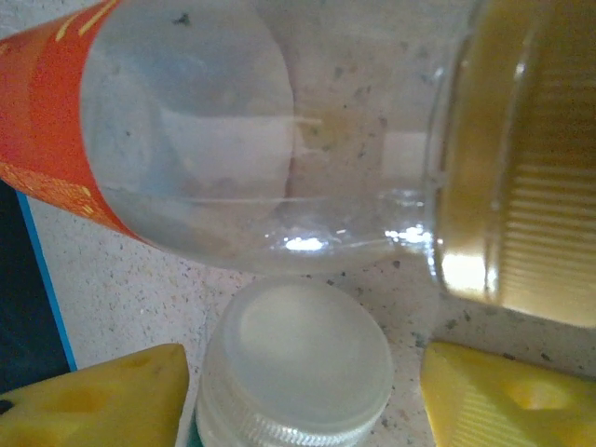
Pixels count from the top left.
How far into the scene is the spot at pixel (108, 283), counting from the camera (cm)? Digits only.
24.9

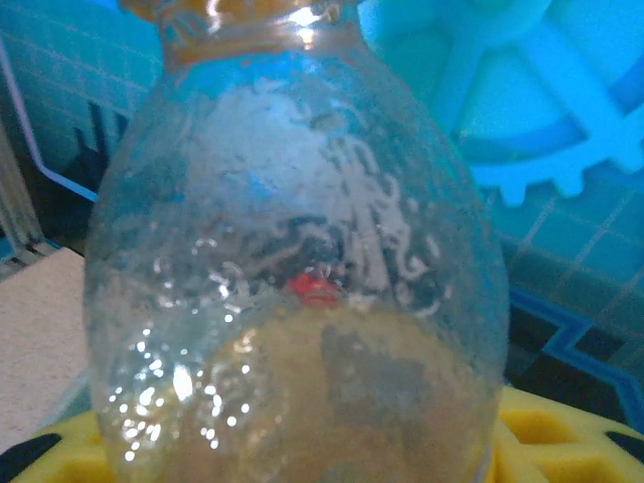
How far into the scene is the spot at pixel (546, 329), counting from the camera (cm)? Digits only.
32.9

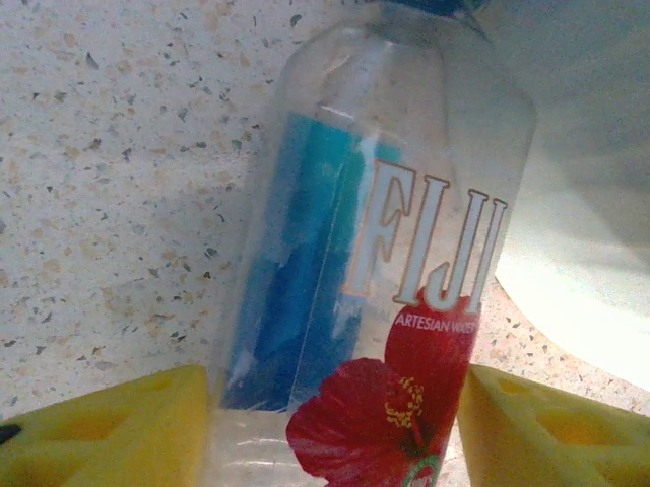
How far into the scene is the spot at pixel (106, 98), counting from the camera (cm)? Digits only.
10.6

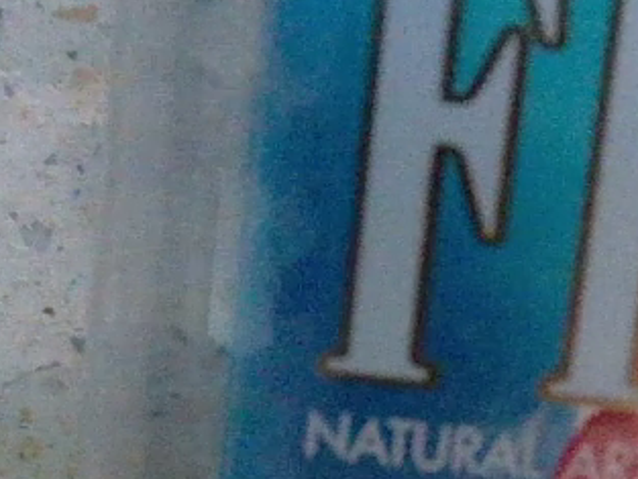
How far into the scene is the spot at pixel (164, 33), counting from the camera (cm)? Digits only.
8.7

